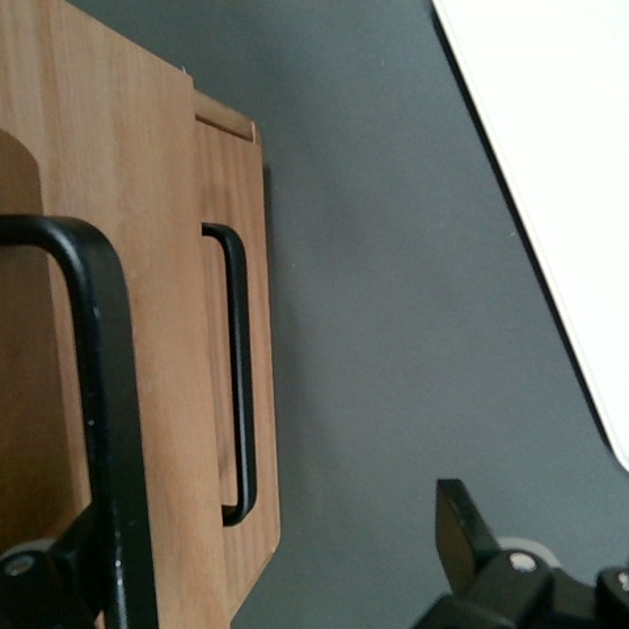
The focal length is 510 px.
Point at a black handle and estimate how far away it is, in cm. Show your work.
Location: (224, 235)
Edge pixels: (222, 226), (243, 518)
Apparent size = sqrt((243 - 222)^2 + (518 - 226)^2) = 293 px
Real size ≈ 16.1 cm
Distance = focal length * real size / apparent size = 510 * 16.1 / 293 = 28.0 cm
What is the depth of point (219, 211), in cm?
30.5
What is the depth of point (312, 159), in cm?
36.9
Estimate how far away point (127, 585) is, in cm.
11.7
